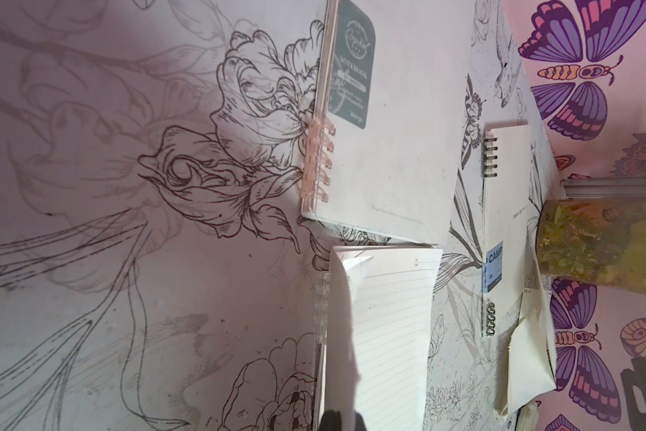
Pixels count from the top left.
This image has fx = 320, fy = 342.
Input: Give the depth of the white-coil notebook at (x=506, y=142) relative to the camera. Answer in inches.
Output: 16.8 inches
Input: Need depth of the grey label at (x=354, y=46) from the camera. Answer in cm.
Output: 20.6 centimeters
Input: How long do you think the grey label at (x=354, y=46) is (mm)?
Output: 70 millimeters
